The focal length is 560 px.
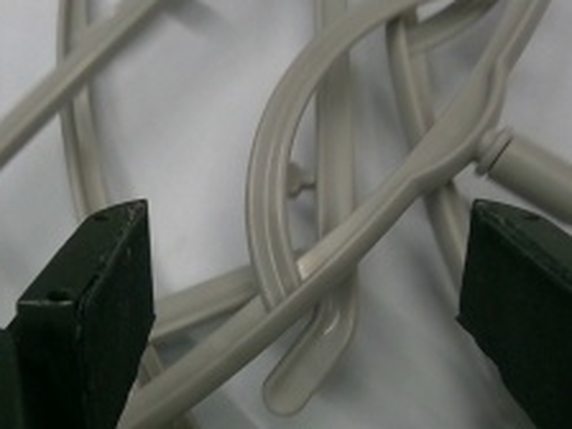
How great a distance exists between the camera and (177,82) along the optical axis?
7.26 inches

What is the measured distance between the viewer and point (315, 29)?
175 mm

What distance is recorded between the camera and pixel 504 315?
0.09 metres

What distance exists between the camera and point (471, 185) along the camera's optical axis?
16.1 centimetres

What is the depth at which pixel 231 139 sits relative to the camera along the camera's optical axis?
0.17 metres

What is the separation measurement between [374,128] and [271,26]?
0.176ft

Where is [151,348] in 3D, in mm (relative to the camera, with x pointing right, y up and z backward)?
(-35, -35, -145)

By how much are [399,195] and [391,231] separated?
2.6cm

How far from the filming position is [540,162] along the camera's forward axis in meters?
0.13

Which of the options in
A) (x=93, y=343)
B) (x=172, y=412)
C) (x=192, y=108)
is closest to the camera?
(x=93, y=343)

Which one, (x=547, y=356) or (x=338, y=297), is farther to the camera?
(x=338, y=297)

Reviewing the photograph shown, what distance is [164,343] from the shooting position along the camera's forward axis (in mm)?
145

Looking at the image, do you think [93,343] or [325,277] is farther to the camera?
[325,277]

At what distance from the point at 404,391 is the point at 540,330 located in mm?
67

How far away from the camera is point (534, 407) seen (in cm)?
8.1

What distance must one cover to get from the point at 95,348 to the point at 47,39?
16.3 cm

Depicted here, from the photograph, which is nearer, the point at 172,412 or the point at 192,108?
the point at 172,412

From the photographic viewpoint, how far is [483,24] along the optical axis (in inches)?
7.15

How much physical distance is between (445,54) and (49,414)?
0.16 m

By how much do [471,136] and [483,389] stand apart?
2.42 inches

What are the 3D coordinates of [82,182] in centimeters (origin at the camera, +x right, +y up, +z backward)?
(-6.3, 1.0, -16.8)

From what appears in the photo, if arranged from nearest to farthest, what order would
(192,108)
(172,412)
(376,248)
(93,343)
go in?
(93,343)
(172,412)
(376,248)
(192,108)

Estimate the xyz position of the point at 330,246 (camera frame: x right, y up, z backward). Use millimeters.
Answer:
(10, -7, -131)
